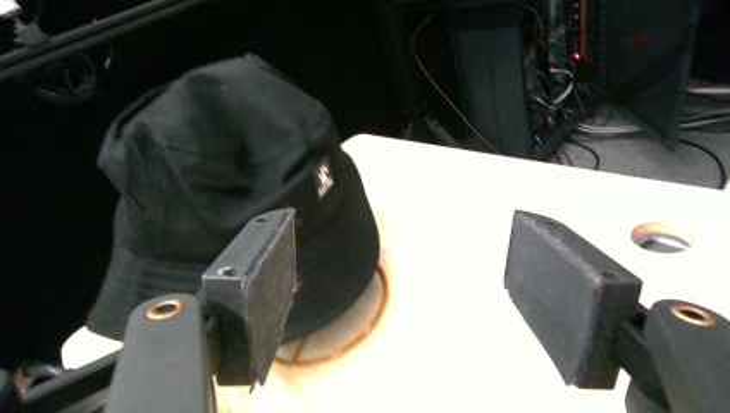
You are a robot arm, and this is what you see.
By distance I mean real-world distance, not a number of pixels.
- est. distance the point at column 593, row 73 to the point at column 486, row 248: 1.641 metres
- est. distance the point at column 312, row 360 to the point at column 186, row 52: 1.041 metres
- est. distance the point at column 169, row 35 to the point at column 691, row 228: 1.204 metres
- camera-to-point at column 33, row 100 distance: 0.903 metres
